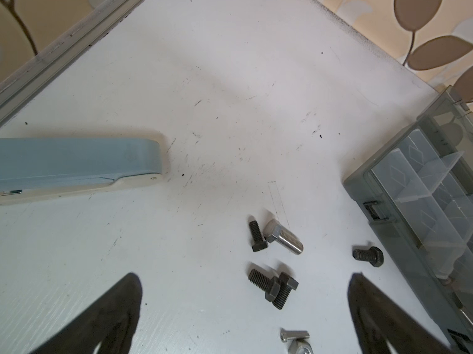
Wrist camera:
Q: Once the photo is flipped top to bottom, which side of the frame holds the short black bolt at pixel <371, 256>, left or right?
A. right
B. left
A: A
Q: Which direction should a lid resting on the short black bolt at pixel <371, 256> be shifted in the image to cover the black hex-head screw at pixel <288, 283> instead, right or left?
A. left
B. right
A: A
